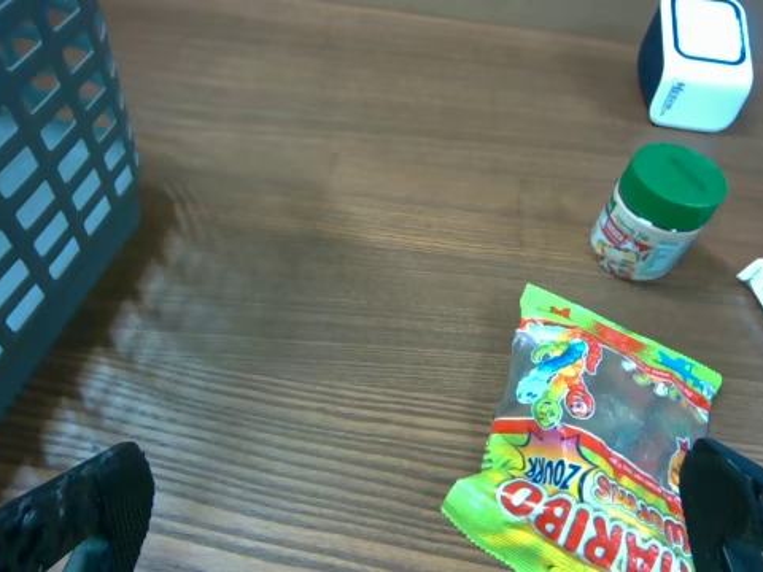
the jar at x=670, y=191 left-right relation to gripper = right
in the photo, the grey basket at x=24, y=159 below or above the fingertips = above
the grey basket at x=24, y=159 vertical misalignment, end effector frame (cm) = 1.7 up
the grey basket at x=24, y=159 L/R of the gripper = left
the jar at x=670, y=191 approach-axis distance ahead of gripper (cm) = 26.2
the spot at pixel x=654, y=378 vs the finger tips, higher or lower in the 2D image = higher
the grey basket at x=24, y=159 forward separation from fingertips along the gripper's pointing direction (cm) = 18.5
